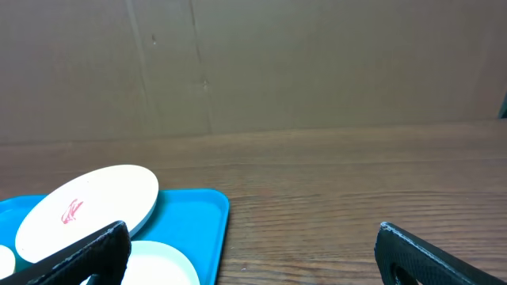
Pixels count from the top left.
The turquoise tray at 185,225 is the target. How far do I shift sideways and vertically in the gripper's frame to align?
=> 93 mm left and 185 mm down
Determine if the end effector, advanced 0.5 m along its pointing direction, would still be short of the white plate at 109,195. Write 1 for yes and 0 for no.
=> 0
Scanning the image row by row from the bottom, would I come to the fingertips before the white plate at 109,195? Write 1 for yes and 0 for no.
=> 1
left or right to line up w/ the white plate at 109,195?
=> Left
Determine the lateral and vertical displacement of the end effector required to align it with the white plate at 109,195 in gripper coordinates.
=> 237 mm left and 186 mm down
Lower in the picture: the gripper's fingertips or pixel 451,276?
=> Pixel 451,276
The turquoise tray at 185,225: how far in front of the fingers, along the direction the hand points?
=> 206 mm
